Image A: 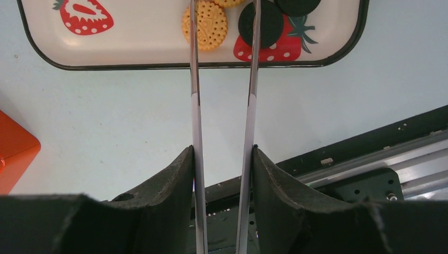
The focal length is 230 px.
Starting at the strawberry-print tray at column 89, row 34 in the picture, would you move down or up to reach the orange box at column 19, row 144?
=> Down
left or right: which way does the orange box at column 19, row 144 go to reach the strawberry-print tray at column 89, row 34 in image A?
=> Right
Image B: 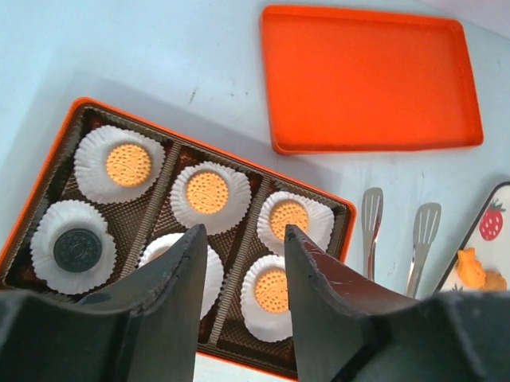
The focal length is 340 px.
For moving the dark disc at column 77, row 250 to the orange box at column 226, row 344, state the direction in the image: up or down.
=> Down
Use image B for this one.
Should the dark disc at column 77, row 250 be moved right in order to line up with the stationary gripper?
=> Yep
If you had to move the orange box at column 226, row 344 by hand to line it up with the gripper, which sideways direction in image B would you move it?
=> Right
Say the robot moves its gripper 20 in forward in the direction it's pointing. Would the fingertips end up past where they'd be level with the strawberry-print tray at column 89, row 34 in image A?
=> Yep
